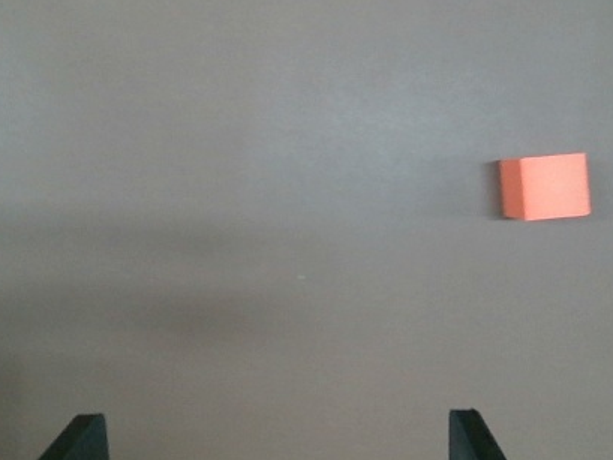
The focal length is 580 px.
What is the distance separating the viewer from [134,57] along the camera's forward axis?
1.899 ft

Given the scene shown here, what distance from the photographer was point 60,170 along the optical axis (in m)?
0.589

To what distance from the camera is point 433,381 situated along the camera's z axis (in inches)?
24.04

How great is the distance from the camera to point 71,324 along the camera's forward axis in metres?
0.604

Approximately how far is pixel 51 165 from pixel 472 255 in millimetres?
441

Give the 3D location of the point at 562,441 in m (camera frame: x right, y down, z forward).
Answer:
(0.273, 0.224, 0.617)

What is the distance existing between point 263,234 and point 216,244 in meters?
0.049

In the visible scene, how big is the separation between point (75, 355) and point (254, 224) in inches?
9.05

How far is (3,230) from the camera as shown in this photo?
1.953 feet

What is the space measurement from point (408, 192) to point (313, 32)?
189mm

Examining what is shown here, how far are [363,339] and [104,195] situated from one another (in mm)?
304

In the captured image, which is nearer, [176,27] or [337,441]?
[176,27]

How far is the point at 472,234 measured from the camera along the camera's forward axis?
0.597 metres

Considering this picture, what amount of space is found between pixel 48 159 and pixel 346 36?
327 millimetres

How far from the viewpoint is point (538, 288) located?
60.3cm

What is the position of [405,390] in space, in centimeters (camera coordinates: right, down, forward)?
(10.4, 16.7, 61.1)

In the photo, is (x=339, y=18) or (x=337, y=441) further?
(x=337, y=441)

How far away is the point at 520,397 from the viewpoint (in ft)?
2.011

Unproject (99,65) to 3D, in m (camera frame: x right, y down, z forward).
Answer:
(-0.208, -0.166, 0.579)

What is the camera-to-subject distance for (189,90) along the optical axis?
1.911ft
